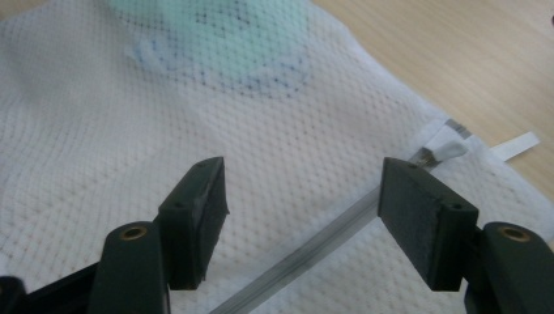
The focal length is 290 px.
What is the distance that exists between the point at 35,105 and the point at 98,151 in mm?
70

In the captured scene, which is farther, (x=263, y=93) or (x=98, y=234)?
(x=263, y=93)

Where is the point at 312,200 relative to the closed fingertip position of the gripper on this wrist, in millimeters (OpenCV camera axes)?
(14, 21, 67)

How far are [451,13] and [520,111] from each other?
115 mm

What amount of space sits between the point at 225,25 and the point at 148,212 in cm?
15.3

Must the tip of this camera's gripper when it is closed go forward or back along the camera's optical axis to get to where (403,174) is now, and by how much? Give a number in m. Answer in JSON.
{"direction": "back", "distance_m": 0.022}

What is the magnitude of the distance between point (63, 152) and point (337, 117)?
0.19m

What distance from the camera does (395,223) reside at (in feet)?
0.31

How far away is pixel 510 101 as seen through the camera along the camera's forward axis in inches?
8.79

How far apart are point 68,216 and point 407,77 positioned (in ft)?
0.85

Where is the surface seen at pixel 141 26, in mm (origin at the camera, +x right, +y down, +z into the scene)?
(-114, -110, 239)

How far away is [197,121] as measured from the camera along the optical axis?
202 mm

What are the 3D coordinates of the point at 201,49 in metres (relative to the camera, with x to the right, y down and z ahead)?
(-0.059, -0.085, 0.223)

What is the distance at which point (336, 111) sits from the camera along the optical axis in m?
0.21

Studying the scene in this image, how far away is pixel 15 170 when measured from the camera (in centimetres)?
18.5

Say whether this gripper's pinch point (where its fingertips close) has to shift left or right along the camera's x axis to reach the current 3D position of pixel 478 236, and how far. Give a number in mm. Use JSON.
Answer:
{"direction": "right", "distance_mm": 41}

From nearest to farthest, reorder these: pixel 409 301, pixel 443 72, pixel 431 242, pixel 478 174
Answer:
pixel 431 242 → pixel 409 301 → pixel 478 174 → pixel 443 72

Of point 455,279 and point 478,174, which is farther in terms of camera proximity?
point 478,174

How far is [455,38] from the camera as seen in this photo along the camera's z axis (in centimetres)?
25.3

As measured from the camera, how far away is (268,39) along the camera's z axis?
0.22 meters

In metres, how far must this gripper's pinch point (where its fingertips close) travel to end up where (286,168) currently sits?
0.08

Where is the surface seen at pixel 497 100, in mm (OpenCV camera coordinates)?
(175, -45, 223)

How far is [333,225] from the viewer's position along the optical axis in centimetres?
17.3

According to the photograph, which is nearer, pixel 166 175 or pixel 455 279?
pixel 455 279

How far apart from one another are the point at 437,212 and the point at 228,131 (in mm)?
152

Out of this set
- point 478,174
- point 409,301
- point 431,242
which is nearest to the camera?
point 431,242

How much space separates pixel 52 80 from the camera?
0.721 feet
